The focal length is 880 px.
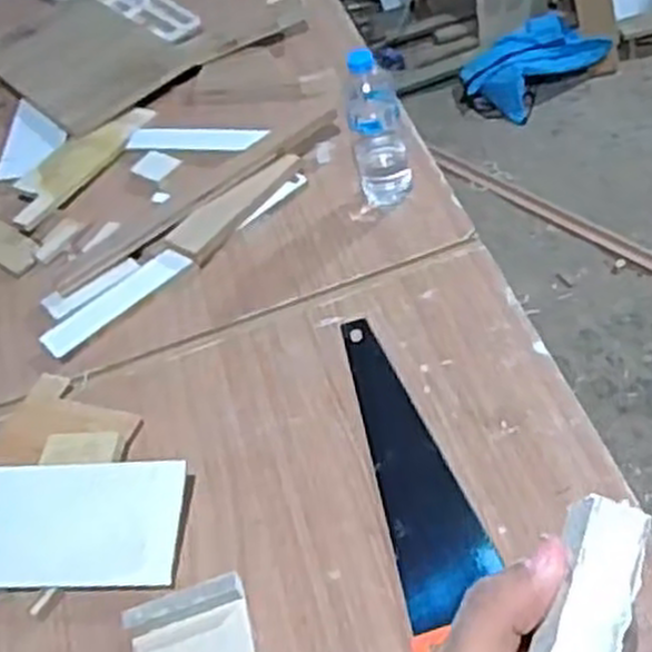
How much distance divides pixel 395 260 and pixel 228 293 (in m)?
0.210

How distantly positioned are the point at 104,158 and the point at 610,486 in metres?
0.883

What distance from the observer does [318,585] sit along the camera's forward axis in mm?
844

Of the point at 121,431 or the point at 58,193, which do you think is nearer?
the point at 121,431

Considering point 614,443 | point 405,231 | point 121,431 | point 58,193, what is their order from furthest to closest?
point 614,443 → point 58,193 → point 405,231 → point 121,431

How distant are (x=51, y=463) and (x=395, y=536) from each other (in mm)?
361

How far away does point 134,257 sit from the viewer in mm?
1169

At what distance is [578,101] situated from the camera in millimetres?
2395

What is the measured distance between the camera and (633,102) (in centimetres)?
237.3

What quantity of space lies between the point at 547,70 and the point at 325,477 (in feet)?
6.048

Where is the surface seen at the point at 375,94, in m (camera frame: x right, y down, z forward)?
(0.062, -0.283, 1.060)

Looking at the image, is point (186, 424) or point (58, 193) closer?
point (186, 424)

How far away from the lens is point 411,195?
1160mm

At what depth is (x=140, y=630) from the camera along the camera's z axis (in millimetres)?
818

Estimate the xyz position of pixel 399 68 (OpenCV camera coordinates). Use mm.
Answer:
(233, -794, 2674)

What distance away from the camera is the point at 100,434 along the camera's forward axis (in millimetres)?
982

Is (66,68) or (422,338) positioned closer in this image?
(422,338)

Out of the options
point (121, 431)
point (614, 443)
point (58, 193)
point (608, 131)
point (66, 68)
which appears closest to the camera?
point (121, 431)

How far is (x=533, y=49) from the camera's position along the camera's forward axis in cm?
242.0

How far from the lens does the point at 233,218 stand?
118.7 centimetres

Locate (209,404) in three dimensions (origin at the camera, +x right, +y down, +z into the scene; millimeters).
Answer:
(-126, 87, 1013)

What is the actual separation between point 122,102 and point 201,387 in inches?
23.43

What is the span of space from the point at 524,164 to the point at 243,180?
4.195 ft
